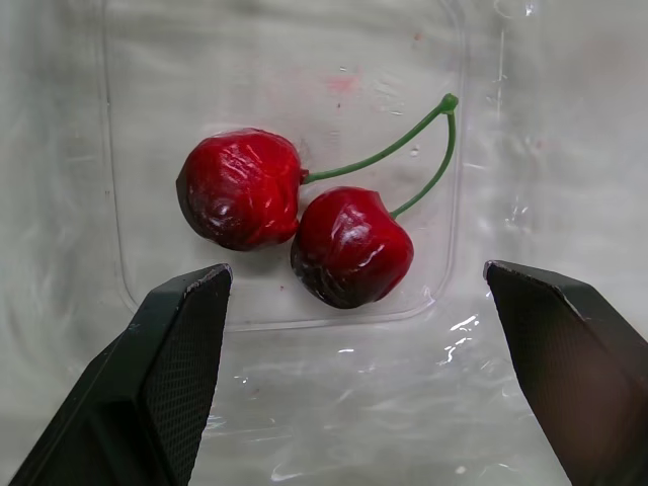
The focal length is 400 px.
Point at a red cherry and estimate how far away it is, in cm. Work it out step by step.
Position in the image: (351, 253)
Edge pixels: (313, 201), (382, 297)
Size in the image = √((382 - 313)² + (297 - 201)²) = 118 px
Physical size ≈ 3.3 cm
Distance from the camera = focal length · physical size / size in the image = 400 · 3.3 / 118 = 11.2 cm
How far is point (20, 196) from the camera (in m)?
0.101
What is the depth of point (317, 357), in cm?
13.0
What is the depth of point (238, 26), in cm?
11.3
